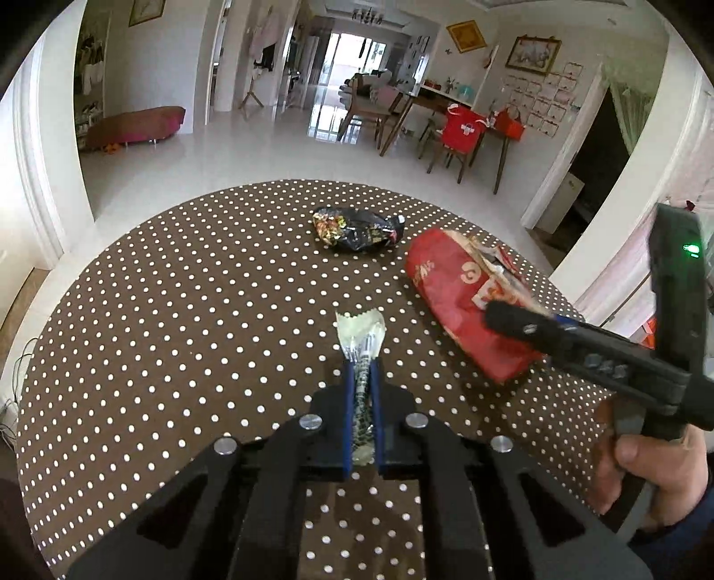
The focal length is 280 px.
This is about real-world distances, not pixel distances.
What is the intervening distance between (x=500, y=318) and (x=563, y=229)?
141.84 inches

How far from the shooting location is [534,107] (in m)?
2.100

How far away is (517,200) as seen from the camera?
8.440 feet

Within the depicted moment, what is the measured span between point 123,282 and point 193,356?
0.096 metres

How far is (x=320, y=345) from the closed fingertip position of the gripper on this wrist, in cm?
4.3

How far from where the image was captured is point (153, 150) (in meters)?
1.803

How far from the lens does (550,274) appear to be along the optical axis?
1.976 m

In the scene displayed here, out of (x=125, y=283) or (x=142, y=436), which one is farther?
(x=125, y=283)

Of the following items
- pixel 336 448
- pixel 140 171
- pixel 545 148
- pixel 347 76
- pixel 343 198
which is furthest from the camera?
pixel 347 76

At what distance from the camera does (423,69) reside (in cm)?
309.4

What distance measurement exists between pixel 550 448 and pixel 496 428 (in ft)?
0.203

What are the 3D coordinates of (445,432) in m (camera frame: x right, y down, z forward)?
(0.027, 0.041, 0.075)

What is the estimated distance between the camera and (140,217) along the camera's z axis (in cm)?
119.8

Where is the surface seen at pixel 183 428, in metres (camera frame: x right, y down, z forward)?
(-0.094, 0.069, 0.114)

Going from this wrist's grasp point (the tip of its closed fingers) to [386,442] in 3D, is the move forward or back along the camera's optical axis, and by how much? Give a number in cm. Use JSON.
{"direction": "back", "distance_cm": 5.3}

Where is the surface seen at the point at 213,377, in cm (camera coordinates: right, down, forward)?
(-8.2, 4.4, 13.6)

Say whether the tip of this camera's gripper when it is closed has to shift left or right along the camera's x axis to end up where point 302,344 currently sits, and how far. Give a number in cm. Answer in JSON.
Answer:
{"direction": "left", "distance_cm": 3.4}

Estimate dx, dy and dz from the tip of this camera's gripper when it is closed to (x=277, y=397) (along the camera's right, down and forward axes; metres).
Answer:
(-0.044, 0.019, 0.009)

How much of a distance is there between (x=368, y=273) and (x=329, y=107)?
4.642m

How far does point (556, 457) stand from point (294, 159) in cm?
245.4

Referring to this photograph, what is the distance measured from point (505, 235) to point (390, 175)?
1.177m

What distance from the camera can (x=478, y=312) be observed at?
17.9 cm

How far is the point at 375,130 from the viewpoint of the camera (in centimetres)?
294.2

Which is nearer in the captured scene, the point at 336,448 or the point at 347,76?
the point at 336,448

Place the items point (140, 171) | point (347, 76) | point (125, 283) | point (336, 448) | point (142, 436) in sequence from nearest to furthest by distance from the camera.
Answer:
point (336, 448)
point (142, 436)
point (125, 283)
point (140, 171)
point (347, 76)

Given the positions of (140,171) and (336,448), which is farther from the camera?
(140,171)

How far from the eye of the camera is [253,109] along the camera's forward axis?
3.102 m
